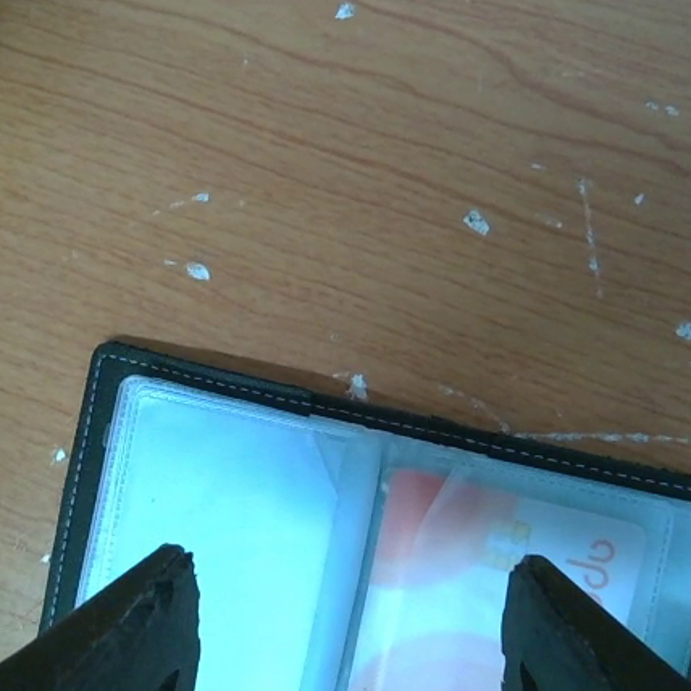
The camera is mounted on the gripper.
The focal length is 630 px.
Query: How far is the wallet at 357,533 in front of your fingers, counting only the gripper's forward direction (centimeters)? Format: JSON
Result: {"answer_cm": 3.6}
